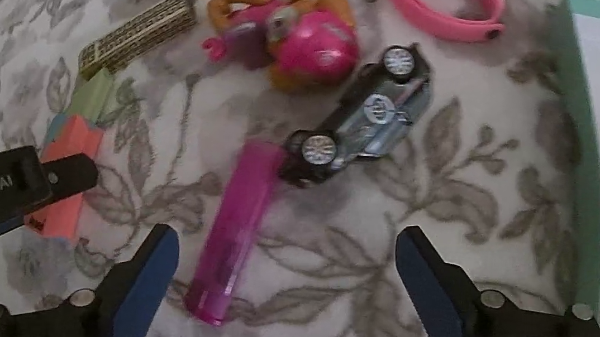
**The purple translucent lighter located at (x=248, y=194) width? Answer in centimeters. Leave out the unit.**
1.8

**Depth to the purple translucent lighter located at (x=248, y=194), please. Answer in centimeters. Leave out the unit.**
13.7

